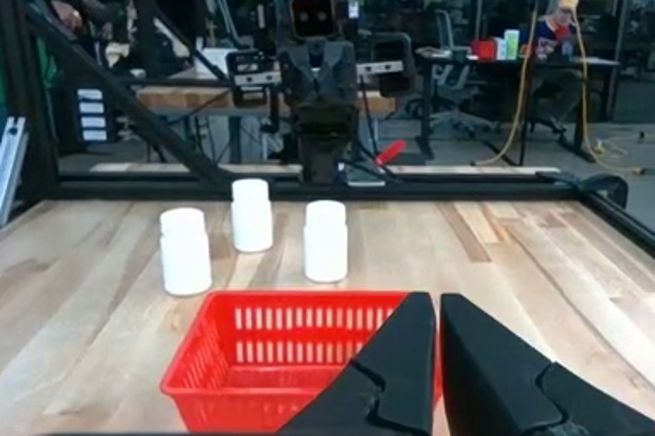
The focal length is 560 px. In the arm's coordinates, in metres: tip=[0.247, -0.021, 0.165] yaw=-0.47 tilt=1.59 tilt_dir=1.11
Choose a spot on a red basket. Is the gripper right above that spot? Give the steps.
Red basket: pixel (271, 342)
Where the gripper would land: below the picture
Error right in the picture ~ -0.097 m
Error up in the picture ~ 0.240 m
Picture right, in the arm's axes = (cos(yaw), sin(yaw)) = (cos(-0.47), sin(-0.47)) = (0.892, -0.453)
Picture up, in the arm's axes = (-sin(yaw), cos(yaw)) = (0.453, 0.892)
Move = error right * picture right + error up * picture up = -0.097 * (0.892, -0.453) + 0.240 * (0.453, 0.892) = (0.022, 0.258) m
New position = tip + move = (0.247, -0.021) + (0.022, 0.258) = (0.269, 0.237) m
Distance to move = sqrt(0.022**2 + 0.258**2) = 0.259 m
Lined up (within 0.02 m)? 0.259 >= 0.02, so no
